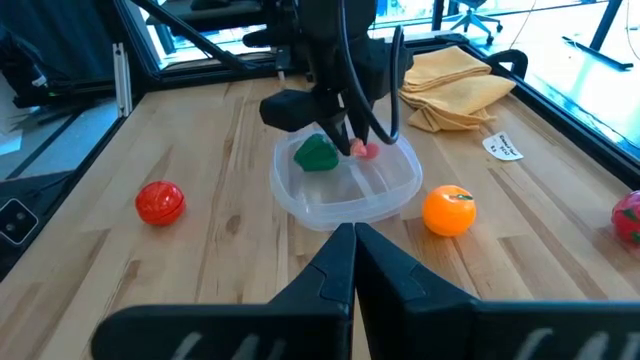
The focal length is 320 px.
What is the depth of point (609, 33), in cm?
305.7
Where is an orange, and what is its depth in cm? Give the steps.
Location: (449, 211)
Edge pixels: (422, 211), (476, 211)
Size in the image = 476 - 422 = 54 px
Physical size ~ 5.3 cm
Depth = focal length * physical size / size in the image = 320 * 5.3 / 54 = 31.4 cm
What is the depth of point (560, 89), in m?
2.554
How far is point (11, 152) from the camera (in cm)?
217.9
